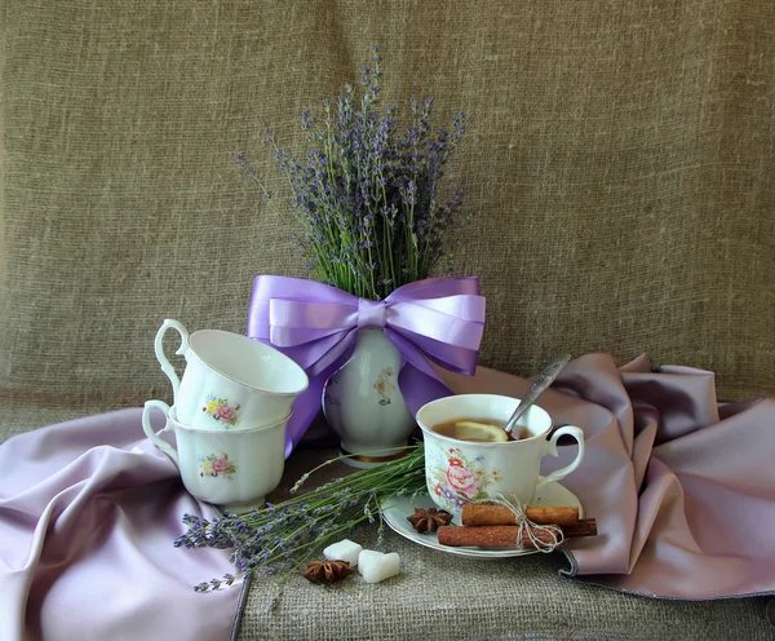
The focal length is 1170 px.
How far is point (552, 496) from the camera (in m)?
0.801
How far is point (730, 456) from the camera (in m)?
0.875
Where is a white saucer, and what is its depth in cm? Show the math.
Location: (423, 500)
Edge pixels: (389, 526), (580, 513)
Apparent size = sqrt((580 - 389)**2 + (526 - 513)**2) = 191 px
Real size ~ 13.0 cm
Depth = focal length * real size / apparent size = 1170 * 13.0 / 191 = 79.6 cm
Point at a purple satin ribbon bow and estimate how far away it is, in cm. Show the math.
Location: (345, 314)
Edge pixels: (247, 332), (482, 332)
Apparent size = 482 - 247 = 235 px
Real size ~ 17.3 cm
Depth = focal length * real size / apparent size = 1170 * 17.3 / 235 = 86.1 cm
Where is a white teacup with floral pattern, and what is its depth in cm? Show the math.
Location: (488, 458)
Edge pixels: (425, 452), (583, 452)
Apparent size = 583 - 425 = 158 px
Real size ~ 10.3 cm
Depth = focal length * real size / apparent size = 1170 * 10.3 / 158 = 76.3 cm
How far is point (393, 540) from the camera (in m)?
0.782
